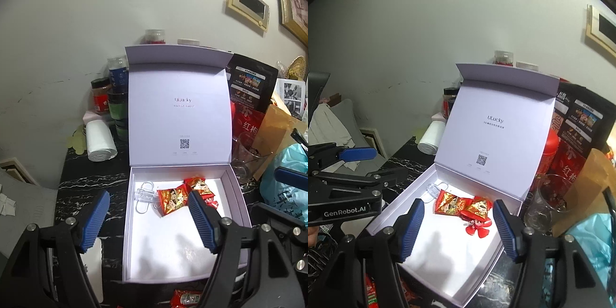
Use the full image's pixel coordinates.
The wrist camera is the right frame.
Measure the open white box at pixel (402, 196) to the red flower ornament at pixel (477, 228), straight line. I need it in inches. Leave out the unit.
6.8
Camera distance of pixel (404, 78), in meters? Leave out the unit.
0.590
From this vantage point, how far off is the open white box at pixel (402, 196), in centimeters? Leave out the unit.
28.5
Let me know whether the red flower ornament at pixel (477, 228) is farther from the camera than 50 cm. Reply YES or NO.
NO
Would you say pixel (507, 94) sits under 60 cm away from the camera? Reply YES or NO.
YES
